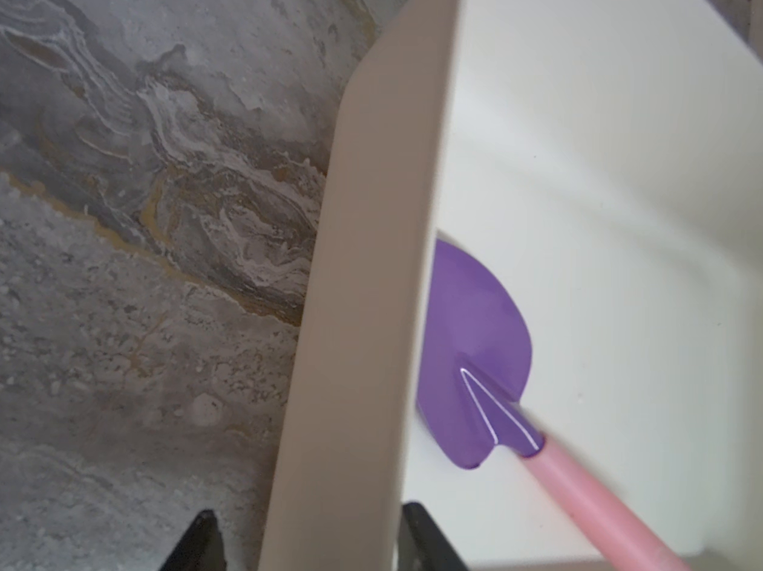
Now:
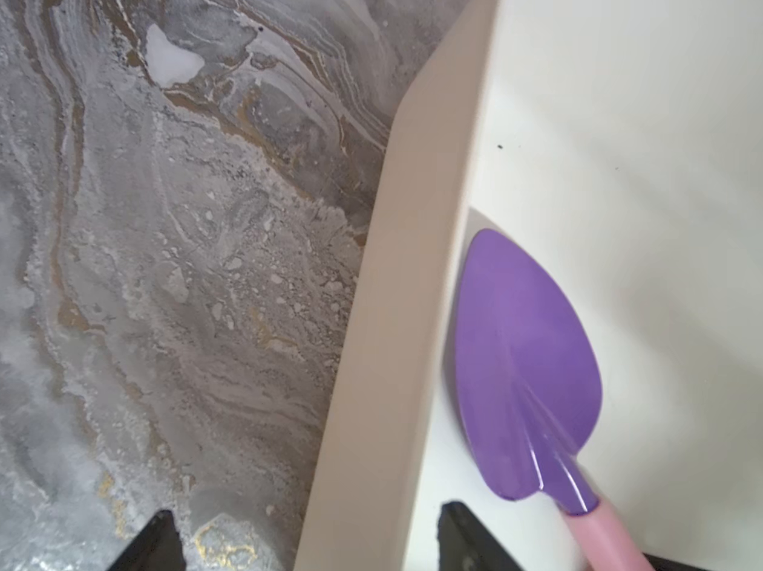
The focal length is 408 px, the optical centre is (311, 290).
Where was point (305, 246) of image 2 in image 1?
out of view
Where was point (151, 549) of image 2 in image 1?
on the gripper
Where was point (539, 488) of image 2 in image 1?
moved
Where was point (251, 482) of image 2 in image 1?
out of view
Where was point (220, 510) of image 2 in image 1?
out of view
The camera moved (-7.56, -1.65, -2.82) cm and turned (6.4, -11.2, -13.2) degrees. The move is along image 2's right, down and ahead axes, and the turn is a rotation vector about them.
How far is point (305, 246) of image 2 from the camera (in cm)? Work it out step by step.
Same point in image 1: out of view, so can't triangulate
Depth by eye: about 15.3 cm
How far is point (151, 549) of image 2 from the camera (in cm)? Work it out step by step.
Same point in image 1: it moves with the camera, so can't triangulate
Depth by eye: about 7.8 cm
